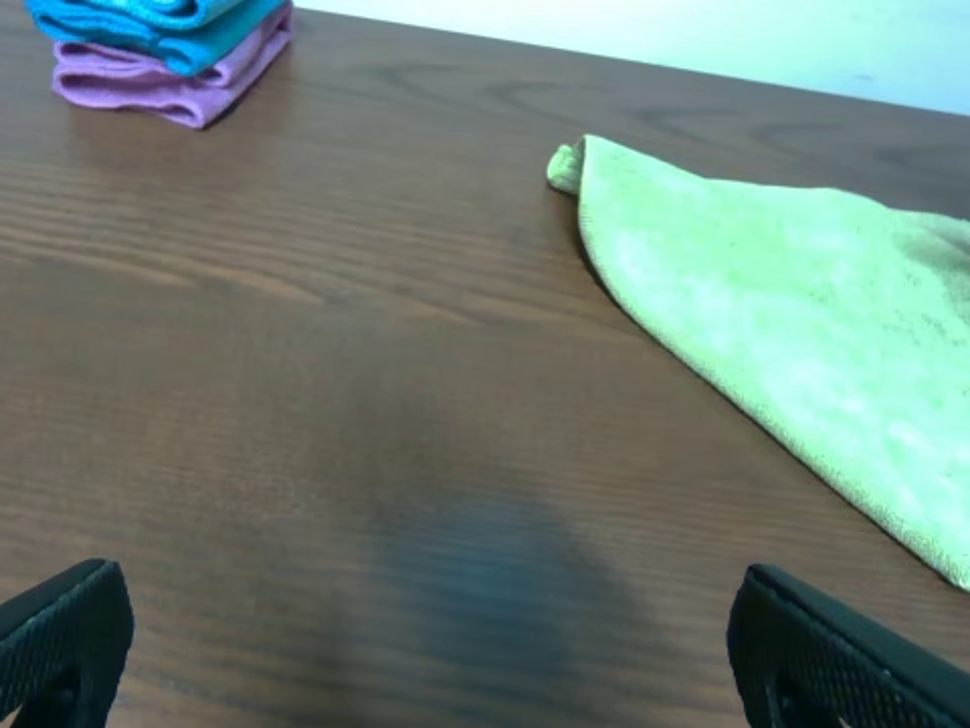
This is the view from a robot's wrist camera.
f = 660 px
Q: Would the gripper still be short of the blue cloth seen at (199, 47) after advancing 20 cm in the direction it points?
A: Yes
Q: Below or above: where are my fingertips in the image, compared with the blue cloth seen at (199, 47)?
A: Below
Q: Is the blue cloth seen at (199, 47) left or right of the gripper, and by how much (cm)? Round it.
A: left by 13
